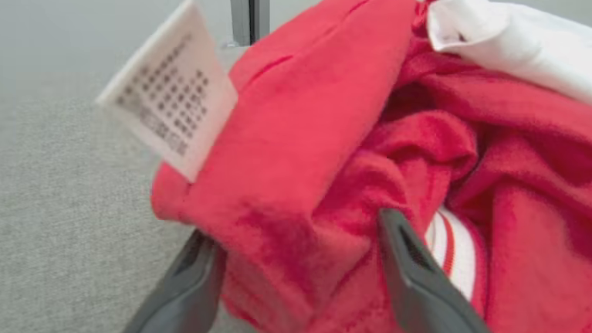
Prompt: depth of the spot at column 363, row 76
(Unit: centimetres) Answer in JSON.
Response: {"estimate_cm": 11.7}

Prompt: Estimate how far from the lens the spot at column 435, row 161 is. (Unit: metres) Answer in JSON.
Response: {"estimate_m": 0.135}

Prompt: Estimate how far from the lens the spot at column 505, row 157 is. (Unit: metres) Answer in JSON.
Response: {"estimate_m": 0.129}

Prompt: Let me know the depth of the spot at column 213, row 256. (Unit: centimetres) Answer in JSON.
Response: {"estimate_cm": 8.5}

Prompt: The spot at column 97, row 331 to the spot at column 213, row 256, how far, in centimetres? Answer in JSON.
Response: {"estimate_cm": 8.1}

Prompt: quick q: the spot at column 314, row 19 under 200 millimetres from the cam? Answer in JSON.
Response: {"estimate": true}

